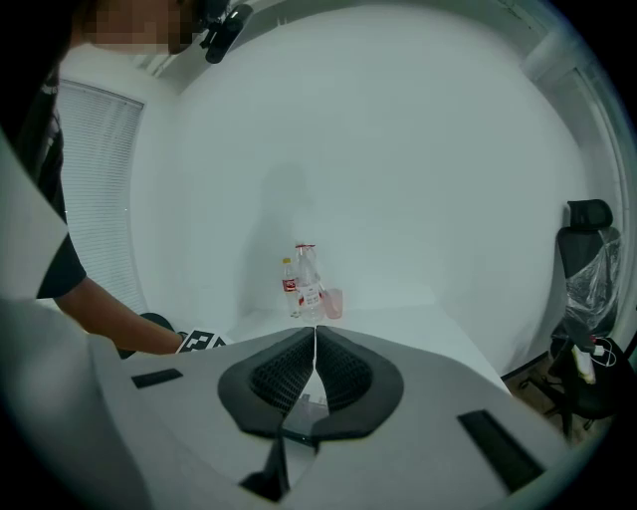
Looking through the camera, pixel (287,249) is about 57 centimeters away.
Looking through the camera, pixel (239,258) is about 64 centimeters away.
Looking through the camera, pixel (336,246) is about 53 centimeters away.
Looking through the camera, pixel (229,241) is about 64 centimeters away.
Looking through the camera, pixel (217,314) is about 75 centimeters away.
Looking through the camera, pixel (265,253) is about 60 centimeters away.
